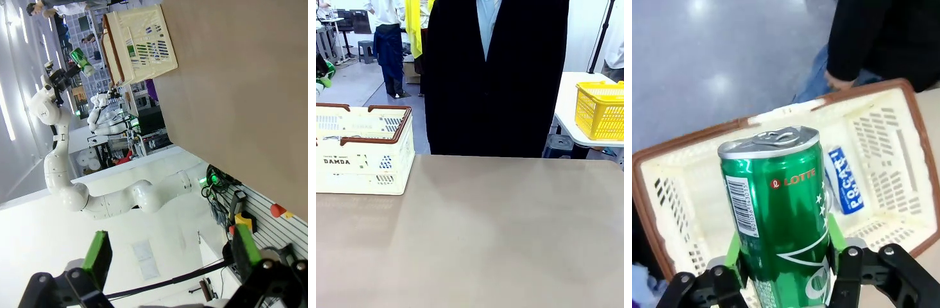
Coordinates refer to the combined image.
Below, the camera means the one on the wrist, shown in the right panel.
In this photo, does pixel (736, 272) lie less than 0.06m from the point the shot was taken from? Format: JSON
Answer: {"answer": false}
In this photo, does the Shopping basket near (902, 186) lie less than 0.2m from the point the shot was taken from? Format: JSON
Answer: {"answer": false}
In this photo, does the blue can near (844, 180) lie less than 0.2m from the point the shot was taken from? Format: JSON
Answer: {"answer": false}
In this photo, does the green can near (777, 212) lie less than 0.2m from the point the shot was taken from? Format: JSON
Answer: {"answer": true}
In this photo, does pixel (918, 139) lie less than 0.2m from the point the shot was taken from? Format: JSON
Answer: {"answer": false}
In this photo, does pixel (831, 137) lie less than 0.94m from the point the shot was taken from? Format: JSON
Answer: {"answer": true}
pixel (759, 173) vs pixel (663, 75), which is further away
Format: JSON
Answer: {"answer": "pixel (663, 75)"}
Between pixel (862, 230) and pixel (806, 114), which is at greater depth? Format: JSON
Answer: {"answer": "pixel (862, 230)"}
